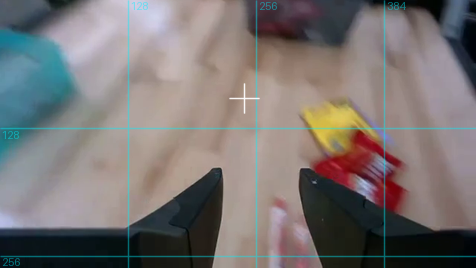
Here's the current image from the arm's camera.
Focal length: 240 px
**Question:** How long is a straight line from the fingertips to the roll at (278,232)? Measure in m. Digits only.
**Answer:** 0.132

